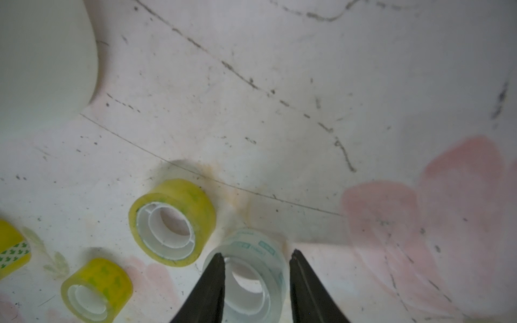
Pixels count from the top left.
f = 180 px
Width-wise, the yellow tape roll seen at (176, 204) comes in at 4.8 centimetres.
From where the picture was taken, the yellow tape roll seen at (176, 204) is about 9.4 centimetres away.
